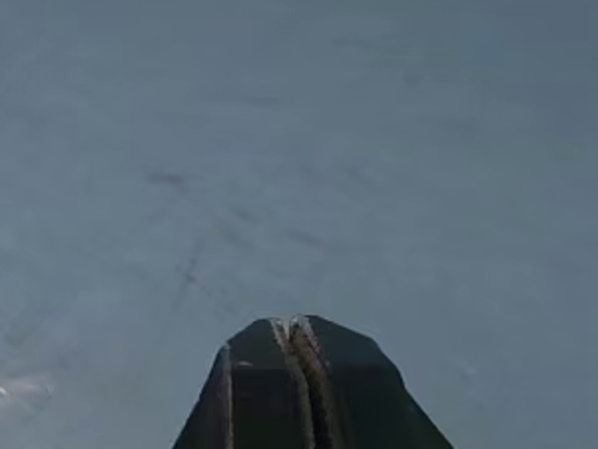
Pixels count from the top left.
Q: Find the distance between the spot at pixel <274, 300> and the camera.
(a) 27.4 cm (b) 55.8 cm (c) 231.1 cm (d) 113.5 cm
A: (a)
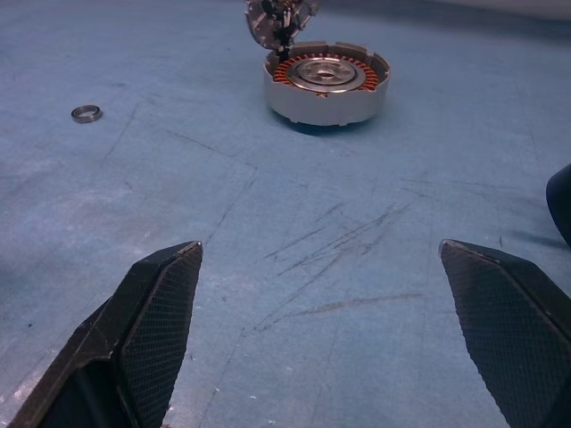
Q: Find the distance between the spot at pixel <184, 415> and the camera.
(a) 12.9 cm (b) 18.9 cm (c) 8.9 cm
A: (a)
